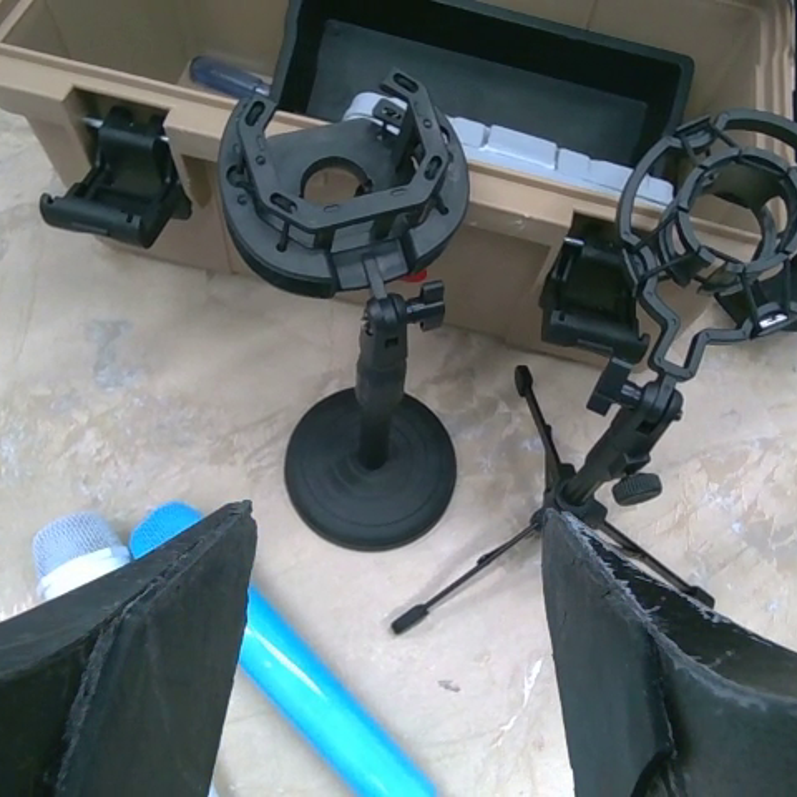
(1) The blue microphone seen at (283, 664) within 21 in of the fingers' ends? (Y/N)
Solution: Y.
